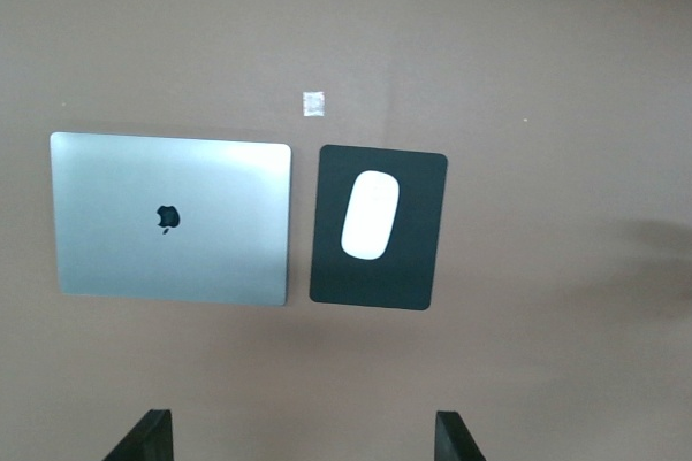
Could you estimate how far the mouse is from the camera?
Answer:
I'd say 57.6 cm.
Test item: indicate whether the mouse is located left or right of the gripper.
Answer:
The answer is right.
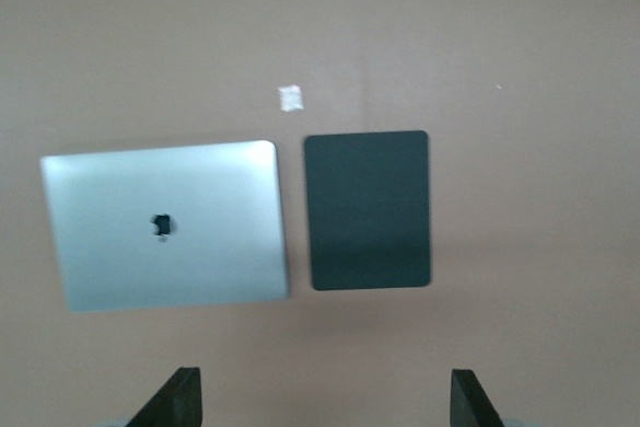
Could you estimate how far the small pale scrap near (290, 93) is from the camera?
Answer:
I'd say 54.1 cm.
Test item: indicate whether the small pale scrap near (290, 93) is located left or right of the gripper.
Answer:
The answer is left.
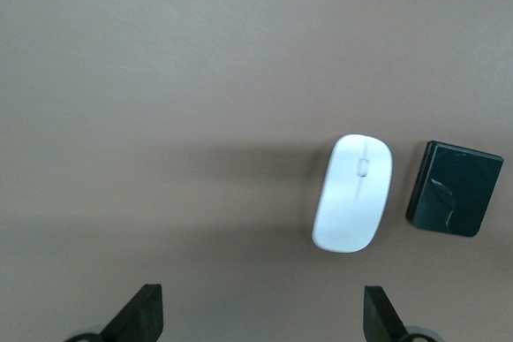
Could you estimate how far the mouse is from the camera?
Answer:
I'd say 31.7 cm.
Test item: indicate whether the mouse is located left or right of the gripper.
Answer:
The answer is right.
